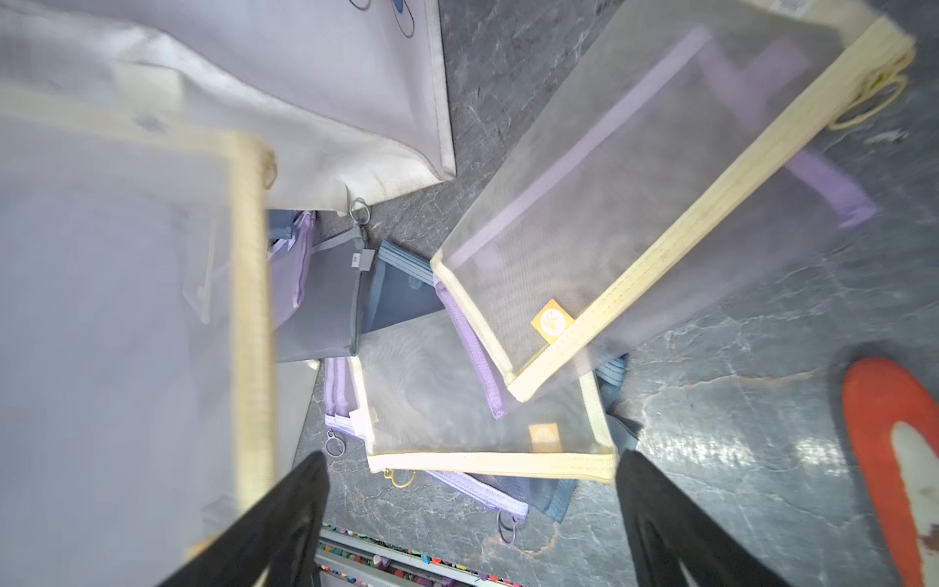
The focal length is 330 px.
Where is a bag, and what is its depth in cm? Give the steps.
Location: (692, 64)
Endpoints: (605, 29), (742, 286)
Apparent size = sqrt((742 - 605)**2 + (286 - 29)**2) = 291 px
Real size ~ 15.7 cm
Depth = focal length * real size / apparent size = 330 * 15.7 / 291 = 17.8 cm
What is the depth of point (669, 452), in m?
0.194
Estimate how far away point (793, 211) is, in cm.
16.0
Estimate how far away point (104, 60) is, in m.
0.133
